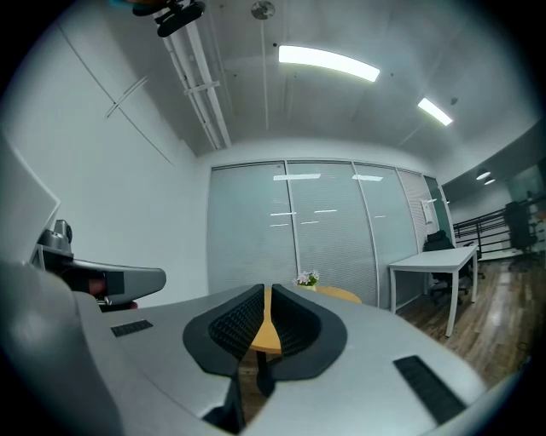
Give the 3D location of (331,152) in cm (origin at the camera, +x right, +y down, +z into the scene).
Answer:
(81.0, -94.8, 155.0)

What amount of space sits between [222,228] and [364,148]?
235.4 cm

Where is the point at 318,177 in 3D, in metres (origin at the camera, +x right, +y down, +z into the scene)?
(0.567, -0.543, 1.475)

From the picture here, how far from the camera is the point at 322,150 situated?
1.551 m

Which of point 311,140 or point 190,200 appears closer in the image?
point 190,200

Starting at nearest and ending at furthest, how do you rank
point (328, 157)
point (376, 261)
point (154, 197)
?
point (154, 197)
point (376, 261)
point (328, 157)

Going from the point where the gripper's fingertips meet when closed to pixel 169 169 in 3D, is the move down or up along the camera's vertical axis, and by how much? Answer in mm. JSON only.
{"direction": "up", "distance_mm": 548}

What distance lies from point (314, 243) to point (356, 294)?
2.609 ft

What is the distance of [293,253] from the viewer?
51.30 inches

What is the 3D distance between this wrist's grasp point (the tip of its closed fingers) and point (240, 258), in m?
1.247

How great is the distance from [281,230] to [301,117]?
5.747ft

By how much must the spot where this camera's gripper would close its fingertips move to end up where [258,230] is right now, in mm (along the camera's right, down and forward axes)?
(-130, 34, 1227)

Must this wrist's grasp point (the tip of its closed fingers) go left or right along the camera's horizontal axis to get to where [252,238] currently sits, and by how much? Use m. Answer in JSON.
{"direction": "left", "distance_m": 0.190}

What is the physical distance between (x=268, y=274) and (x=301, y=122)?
6.955 ft

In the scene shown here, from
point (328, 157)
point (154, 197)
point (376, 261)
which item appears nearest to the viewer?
point (154, 197)

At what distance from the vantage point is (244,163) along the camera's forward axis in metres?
1.450

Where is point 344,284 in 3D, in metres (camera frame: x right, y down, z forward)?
(0.797, 0.696, 1.238)

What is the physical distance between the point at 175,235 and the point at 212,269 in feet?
1.643

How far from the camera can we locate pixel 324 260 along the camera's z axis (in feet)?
4.239

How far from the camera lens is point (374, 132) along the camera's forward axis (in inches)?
66.70

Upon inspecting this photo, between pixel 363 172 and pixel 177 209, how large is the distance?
2.300m

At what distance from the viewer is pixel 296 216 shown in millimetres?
1376

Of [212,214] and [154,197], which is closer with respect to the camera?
[154,197]

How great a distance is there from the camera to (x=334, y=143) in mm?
1590

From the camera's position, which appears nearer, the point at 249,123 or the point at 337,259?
the point at 337,259

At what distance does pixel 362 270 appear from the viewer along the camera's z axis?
126.9cm

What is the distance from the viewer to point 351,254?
1.305 metres
